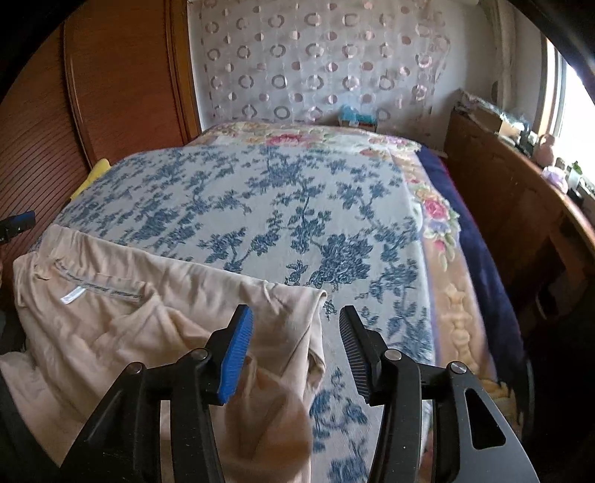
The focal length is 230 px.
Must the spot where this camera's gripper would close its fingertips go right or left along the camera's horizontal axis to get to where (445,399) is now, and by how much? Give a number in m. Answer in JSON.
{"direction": "right", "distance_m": 0.049}

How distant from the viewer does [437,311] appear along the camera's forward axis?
43.0 centimetres

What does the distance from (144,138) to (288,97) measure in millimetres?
1296

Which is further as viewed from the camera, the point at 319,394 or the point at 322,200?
the point at 322,200

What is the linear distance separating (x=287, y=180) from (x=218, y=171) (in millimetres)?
108

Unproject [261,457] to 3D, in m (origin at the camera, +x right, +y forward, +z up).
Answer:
(-0.017, 0.086, -0.102)

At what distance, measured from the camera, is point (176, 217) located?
9.79 inches

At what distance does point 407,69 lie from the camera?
50.10 inches

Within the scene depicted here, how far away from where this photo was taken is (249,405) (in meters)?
0.11

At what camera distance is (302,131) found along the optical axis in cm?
116.9

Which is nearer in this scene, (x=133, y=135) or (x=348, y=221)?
(x=348, y=221)

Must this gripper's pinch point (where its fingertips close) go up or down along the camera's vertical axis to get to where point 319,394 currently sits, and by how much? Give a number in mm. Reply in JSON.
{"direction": "down", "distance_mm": 53}

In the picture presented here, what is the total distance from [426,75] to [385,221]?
201.1 centimetres

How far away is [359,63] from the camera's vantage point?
1356 mm

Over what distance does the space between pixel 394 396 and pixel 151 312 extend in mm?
161

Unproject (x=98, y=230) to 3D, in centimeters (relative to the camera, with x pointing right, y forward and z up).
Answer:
(-27.2, 23.8, 3.6)

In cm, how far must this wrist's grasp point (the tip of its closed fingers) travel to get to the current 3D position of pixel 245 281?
6.0

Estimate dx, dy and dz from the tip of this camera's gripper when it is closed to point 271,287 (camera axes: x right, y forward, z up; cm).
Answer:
(-1.8, 3.8, 1.4)

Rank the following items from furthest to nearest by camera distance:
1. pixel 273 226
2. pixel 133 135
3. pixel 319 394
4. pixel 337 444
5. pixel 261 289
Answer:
pixel 133 135, pixel 273 226, pixel 261 289, pixel 319 394, pixel 337 444

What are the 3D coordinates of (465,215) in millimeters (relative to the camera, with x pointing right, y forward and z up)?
(598, 663, 144)

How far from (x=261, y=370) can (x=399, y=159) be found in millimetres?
1089

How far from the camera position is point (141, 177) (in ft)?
1.07

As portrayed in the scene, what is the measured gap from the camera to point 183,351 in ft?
0.43

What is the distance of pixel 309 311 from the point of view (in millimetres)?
153

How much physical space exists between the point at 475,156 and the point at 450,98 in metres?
0.65

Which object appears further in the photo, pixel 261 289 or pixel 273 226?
pixel 273 226

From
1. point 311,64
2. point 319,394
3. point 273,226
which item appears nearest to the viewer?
point 319,394
